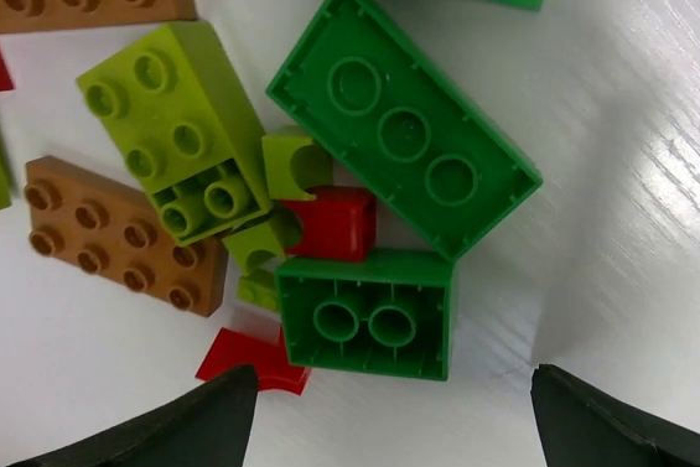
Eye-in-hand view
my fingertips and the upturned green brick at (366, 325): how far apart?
18 mm away.

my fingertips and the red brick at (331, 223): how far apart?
50 mm away.

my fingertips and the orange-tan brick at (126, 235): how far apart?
91 mm away.

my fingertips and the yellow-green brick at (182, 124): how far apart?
88 mm away.

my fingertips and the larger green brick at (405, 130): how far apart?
71 mm away.

